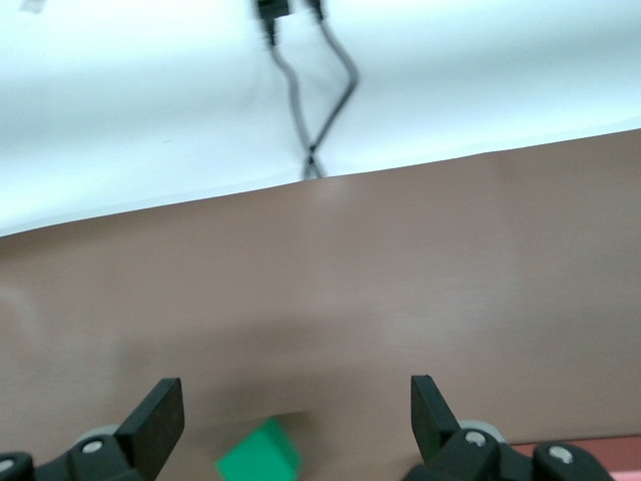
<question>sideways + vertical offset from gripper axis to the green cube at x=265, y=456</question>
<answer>Left by 3.5 cm and down by 13.6 cm</answer>
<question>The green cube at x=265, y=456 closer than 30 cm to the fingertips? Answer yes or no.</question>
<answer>Yes</answer>
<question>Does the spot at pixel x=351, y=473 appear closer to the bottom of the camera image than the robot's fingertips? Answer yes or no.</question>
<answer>Yes</answer>
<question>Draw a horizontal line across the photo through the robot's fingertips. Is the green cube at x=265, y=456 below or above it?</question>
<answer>Below</answer>
